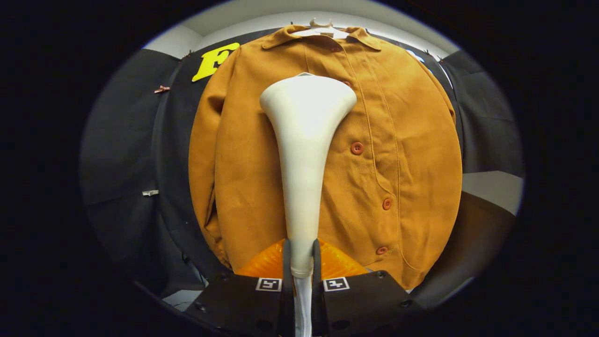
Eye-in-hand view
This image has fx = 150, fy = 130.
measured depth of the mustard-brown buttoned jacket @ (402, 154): 153 mm.
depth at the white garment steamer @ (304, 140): 121 mm.
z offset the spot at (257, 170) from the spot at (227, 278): 114 mm.
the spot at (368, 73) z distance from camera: 153 mm.
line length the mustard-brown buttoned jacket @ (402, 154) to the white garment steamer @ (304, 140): 121 mm.
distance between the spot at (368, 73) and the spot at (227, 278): 283 mm.
